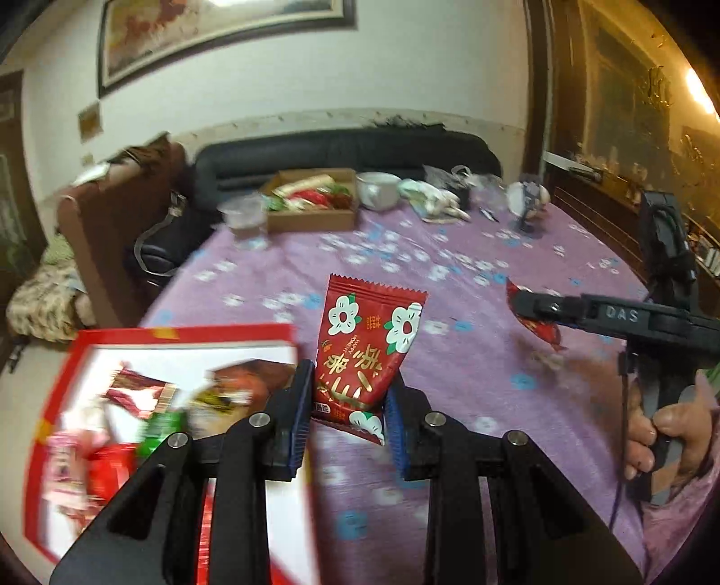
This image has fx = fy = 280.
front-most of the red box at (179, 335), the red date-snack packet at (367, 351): The red date-snack packet
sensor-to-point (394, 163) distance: 137 centimeters
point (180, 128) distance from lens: 135 centimeters
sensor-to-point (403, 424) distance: 8 centimeters
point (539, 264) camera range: 38 centimeters
